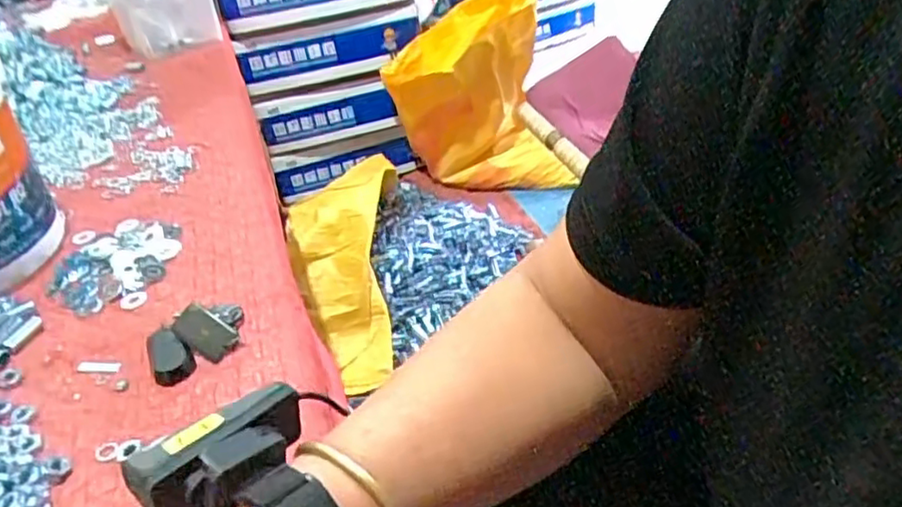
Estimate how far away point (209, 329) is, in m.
0.51
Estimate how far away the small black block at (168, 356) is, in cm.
49.9
